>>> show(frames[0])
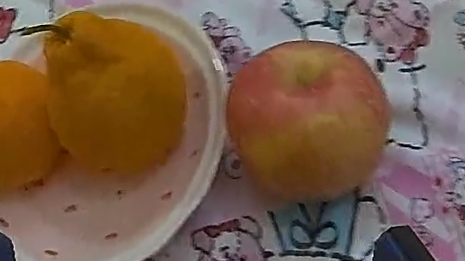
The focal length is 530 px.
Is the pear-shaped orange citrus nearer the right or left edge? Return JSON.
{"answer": "left"}
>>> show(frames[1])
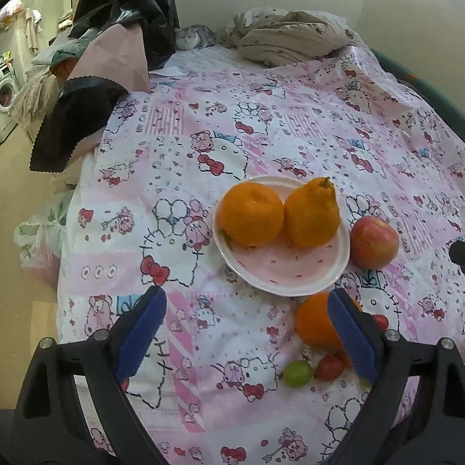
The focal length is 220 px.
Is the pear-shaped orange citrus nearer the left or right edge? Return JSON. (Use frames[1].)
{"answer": "right"}
